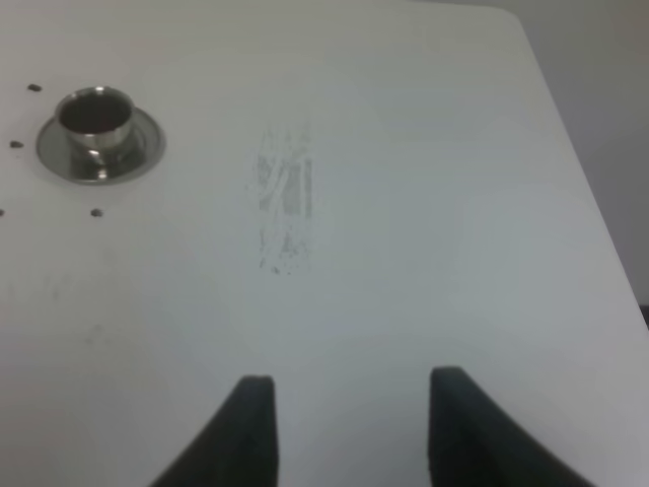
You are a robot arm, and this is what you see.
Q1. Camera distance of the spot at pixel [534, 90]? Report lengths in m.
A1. Relative to the camera, the spot at pixel [534, 90] sits at a depth of 0.606 metres.

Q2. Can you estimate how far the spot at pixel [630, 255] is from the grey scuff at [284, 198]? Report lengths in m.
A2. The estimated distance from the spot at pixel [630, 255] to the grey scuff at [284, 198] is 0.653 metres.

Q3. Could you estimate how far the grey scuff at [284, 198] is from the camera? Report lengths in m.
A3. Along the camera's viewing axis, the grey scuff at [284, 198] is 0.484 metres out.

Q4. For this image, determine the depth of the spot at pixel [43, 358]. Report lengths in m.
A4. The spot at pixel [43, 358] sits 0.377 metres from the camera.

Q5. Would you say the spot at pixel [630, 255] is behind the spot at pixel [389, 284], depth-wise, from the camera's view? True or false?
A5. True

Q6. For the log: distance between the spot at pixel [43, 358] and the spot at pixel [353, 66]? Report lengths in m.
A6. A string stretched from the spot at pixel [43, 358] to the spot at pixel [353, 66] would measure 0.393 metres.

